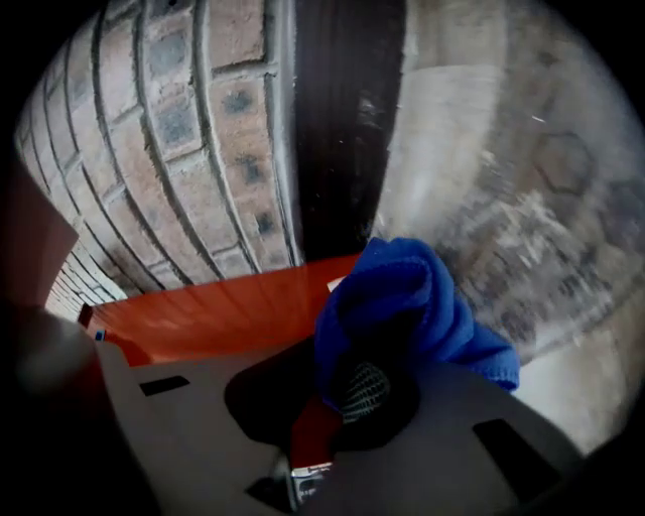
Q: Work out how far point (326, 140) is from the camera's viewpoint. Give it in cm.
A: 11.3cm
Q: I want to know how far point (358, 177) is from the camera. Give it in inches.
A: 5.7in
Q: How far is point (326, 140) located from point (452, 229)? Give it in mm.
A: 125mm
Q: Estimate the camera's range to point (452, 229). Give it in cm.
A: 9.3cm
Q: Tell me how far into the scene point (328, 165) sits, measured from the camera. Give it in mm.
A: 130mm
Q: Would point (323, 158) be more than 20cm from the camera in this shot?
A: Nope
